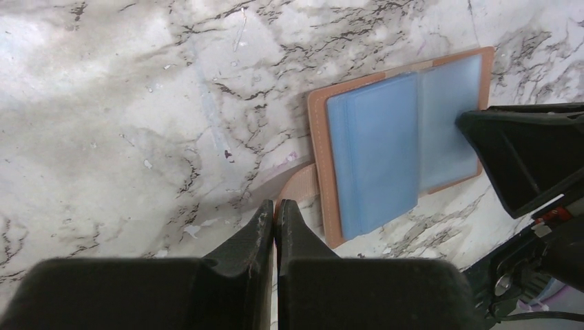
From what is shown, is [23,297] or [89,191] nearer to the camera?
[23,297]

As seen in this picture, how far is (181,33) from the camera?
134mm

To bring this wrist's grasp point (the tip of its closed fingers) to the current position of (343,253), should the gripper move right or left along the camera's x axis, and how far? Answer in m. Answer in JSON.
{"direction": "right", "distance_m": 0.044}

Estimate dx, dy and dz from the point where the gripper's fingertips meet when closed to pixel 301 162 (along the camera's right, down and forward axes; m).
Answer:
(0.012, -0.022, 0.033)

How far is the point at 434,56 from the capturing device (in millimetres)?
203

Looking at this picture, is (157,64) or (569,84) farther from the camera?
(569,84)

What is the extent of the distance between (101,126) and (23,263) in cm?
7.2

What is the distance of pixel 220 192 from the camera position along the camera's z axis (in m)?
0.164

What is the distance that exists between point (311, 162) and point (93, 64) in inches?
4.71

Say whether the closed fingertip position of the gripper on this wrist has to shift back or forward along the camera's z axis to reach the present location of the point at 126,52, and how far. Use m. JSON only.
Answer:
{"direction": "back", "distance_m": 0.022}

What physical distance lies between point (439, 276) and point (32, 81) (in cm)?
15.3

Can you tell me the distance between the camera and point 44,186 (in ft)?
0.421

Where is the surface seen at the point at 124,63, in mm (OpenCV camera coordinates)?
(-74, -45, 128)

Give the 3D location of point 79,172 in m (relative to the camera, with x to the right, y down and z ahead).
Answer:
(-0.096, 0.002, 0.132)

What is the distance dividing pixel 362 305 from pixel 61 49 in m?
0.146

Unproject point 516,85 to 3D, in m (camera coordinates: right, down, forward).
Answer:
(0.189, -0.071, 0.253)

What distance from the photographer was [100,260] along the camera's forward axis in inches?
1.34

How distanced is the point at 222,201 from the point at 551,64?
1.021ft

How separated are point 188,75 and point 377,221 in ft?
0.492

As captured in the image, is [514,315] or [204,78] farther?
[514,315]

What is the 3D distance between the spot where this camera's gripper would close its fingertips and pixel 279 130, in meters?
0.045

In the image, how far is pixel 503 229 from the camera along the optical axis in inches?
12.49

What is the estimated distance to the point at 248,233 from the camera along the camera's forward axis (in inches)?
3.85

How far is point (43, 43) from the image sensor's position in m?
0.115

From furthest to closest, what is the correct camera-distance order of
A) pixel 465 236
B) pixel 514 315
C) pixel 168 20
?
pixel 514 315 → pixel 465 236 → pixel 168 20

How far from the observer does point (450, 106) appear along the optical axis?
215mm

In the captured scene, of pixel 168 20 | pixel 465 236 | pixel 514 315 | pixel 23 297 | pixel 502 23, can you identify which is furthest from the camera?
pixel 514 315
